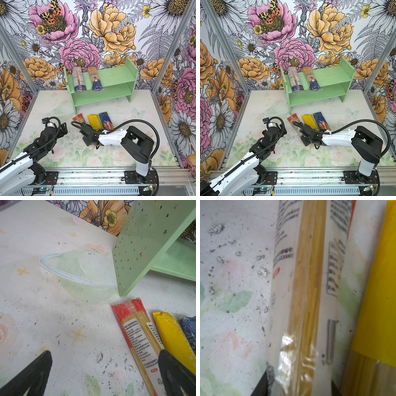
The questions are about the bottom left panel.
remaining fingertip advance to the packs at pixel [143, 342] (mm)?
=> 111 millimetres.
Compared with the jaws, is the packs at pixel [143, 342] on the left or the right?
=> Right.
